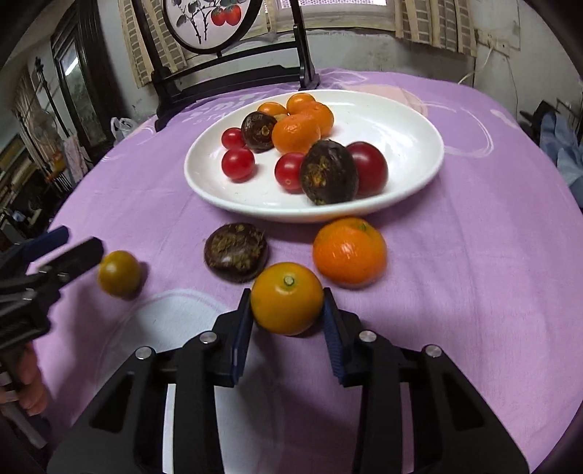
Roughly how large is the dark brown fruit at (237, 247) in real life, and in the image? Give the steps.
Actual span: about 4.0 cm
Opposite edges: (224, 278), (248, 223)
Span in the image = sqrt((248 - 224)^2 + (278 - 223)^2) = 60 px
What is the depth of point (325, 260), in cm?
11.9
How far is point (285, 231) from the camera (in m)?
0.163
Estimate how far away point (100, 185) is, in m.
0.292
